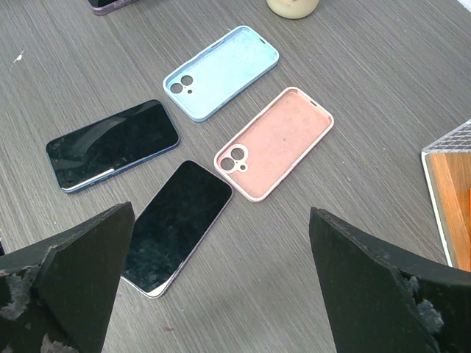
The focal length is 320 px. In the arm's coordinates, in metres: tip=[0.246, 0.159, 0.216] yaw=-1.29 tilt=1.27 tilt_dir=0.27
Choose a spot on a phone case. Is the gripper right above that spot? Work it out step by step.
Phone case: at (229, 65)
Spot straight below the gripper: (213, 264)
Gap right in the picture ≈ 0.014 m
Gap up in the picture ≈ 0.255 m
Picture right, in the arm's axes = (cos(yaw), sin(yaw)) = (cos(-1.29), sin(-1.29)) = (0.277, -0.961)
Picture up, in the arm's axes = (-sin(yaw), cos(yaw)) = (0.961, 0.277)
Move = gap right · picture right + gap up · picture up = 0.014 · (0.277, -0.961) + 0.255 · (0.961, 0.277) = (0.249, 0.057) m
Goal = tip + move = (0.246, 0.159) + (0.249, 0.057) = (0.495, 0.216) m
Distance to move = √(0.249² + 0.057²) = 0.255 m
Lined up (within 0.02 m)? 0.255 ≥ 0.02, so no
